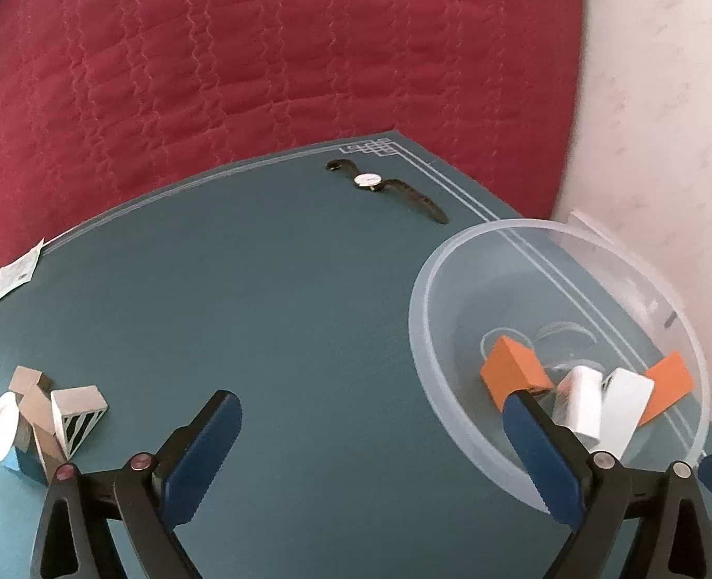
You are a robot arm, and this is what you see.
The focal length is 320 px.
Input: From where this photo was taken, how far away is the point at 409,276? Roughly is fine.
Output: 24 cm
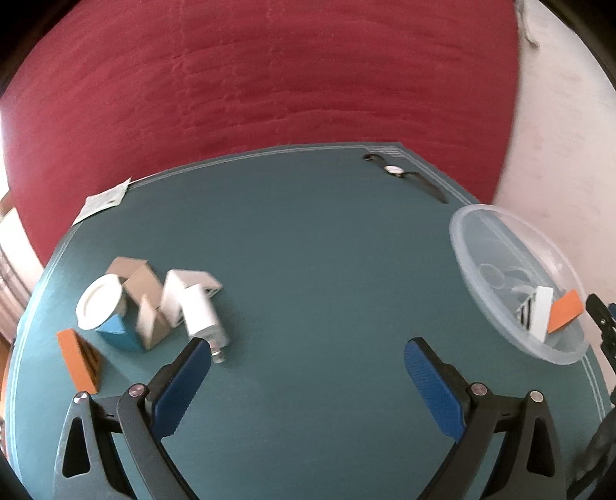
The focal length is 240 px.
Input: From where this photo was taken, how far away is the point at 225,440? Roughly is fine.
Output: 12 cm
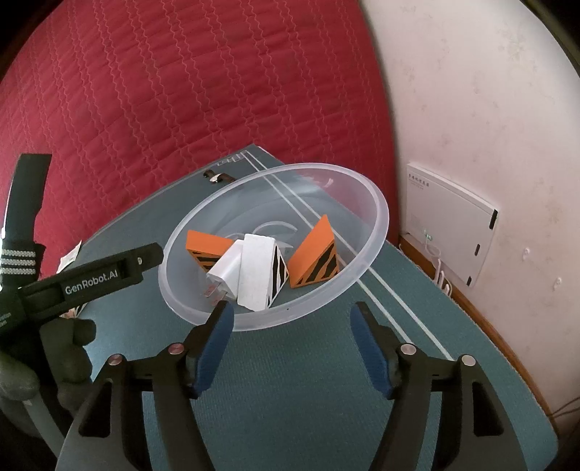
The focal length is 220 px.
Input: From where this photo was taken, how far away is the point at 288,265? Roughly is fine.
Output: 19 cm
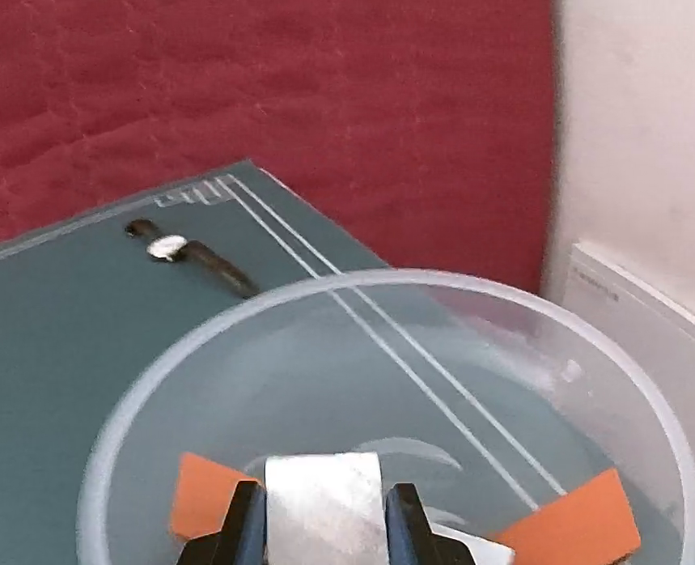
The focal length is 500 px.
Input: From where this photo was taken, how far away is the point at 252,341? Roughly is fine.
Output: 23 cm
